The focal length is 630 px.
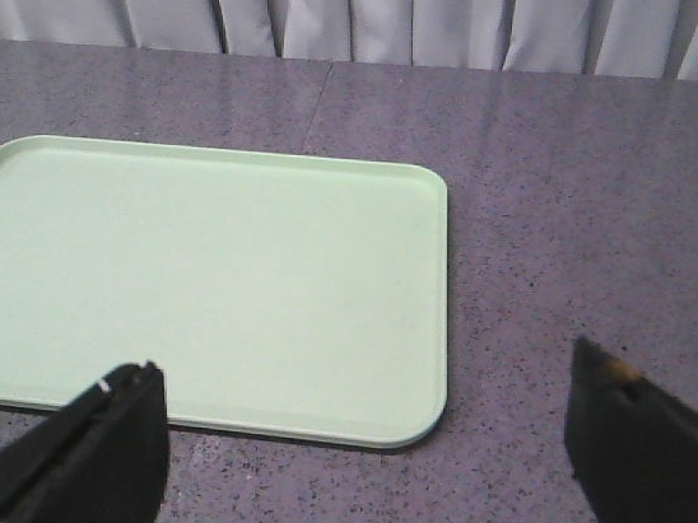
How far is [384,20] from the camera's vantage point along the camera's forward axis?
0.68 m

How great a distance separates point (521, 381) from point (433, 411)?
6.1 cm

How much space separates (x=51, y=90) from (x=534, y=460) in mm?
581

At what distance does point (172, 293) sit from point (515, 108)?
395mm

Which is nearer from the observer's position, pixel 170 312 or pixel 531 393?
pixel 531 393

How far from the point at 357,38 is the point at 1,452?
682mm

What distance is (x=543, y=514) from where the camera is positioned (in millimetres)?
301

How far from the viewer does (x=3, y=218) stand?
1.531ft

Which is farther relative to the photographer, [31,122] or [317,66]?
[317,66]

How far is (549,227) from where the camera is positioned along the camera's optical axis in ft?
1.55

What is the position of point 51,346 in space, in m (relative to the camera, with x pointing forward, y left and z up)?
(0.372, 0.174, -0.050)

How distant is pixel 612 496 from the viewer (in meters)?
0.10

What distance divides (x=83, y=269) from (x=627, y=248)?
378 mm

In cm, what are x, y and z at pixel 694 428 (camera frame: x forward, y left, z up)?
(8.5, -4.6, -2.2)

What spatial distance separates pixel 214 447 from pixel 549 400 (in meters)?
0.18

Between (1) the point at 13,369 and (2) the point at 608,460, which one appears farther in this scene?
(1) the point at 13,369

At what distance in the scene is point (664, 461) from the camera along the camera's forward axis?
3.32 inches

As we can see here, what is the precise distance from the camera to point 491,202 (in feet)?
1.63

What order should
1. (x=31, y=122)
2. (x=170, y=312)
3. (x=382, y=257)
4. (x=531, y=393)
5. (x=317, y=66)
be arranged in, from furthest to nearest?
1. (x=317, y=66)
2. (x=31, y=122)
3. (x=382, y=257)
4. (x=170, y=312)
5. (x=531, y=393)

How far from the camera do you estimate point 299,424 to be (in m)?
0.34

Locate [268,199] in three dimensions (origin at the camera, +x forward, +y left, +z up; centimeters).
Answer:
(48.6, 6.3, 4.9)

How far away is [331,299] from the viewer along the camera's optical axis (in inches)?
15.96

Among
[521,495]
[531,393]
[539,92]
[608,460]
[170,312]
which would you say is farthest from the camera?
[539,92]
